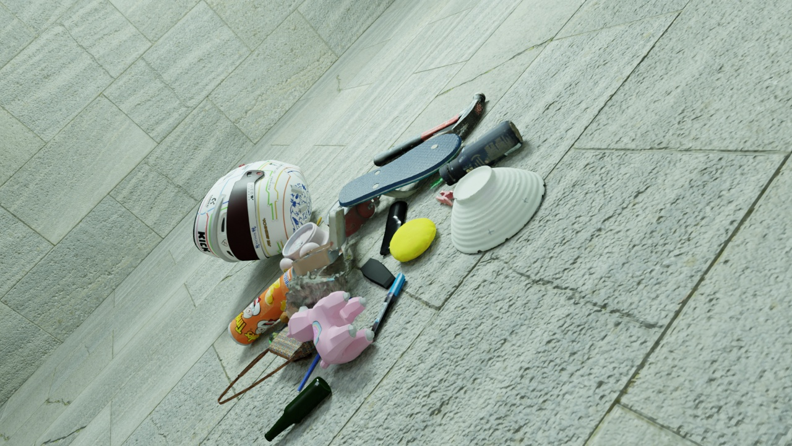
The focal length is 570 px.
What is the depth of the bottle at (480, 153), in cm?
103.8
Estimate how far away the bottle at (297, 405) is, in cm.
87.4
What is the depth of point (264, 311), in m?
1.136
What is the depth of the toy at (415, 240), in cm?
100.3
